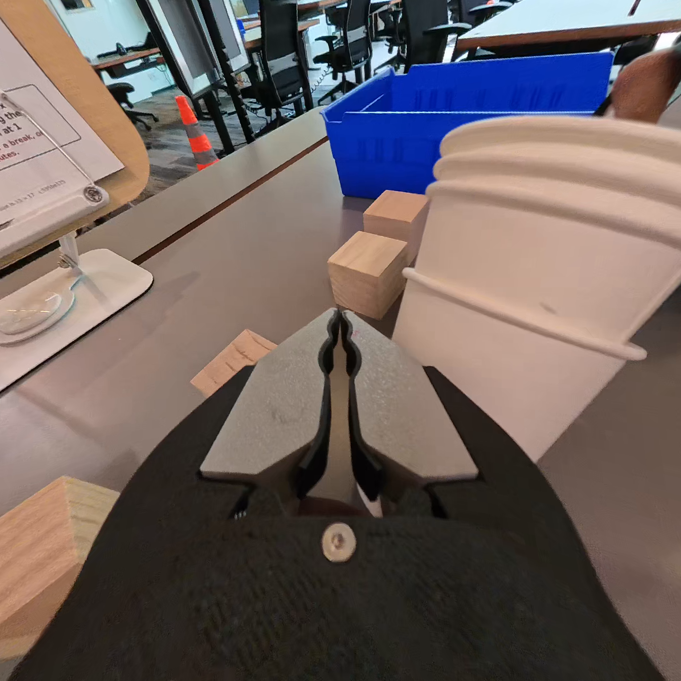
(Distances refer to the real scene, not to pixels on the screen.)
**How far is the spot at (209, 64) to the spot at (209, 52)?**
Roughly 2.2 cm

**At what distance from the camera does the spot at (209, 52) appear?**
Roughly 65.0 cm

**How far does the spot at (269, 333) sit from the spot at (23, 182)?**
Roughly 21.4 cm

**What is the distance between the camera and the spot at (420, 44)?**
Roughly 166.9 cm

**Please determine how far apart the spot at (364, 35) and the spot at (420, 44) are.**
Roughly 211.5 cm

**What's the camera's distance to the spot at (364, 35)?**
Roughly 309.3 cm

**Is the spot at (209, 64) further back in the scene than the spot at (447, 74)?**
Yep

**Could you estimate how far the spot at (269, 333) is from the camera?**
Roughly 27.1 cm

